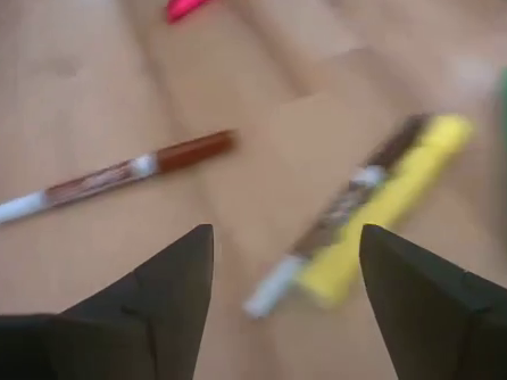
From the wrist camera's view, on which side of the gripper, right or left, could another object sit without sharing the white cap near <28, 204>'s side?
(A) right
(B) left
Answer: A
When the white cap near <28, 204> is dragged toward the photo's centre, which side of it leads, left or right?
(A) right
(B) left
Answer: A
